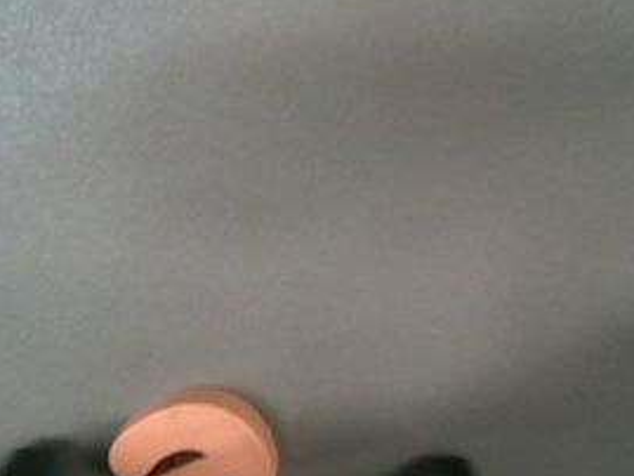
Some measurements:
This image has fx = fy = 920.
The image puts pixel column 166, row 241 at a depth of 14.5 centimetres.
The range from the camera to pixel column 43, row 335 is 14.9 centimetres.
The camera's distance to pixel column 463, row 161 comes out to 14.1 centimetres.
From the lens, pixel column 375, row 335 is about 14.7 centimetres away.
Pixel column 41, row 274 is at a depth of 14.7 centimetres.
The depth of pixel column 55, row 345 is 14.9 centimetres.
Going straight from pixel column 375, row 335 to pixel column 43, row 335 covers 5.4 centimetres.
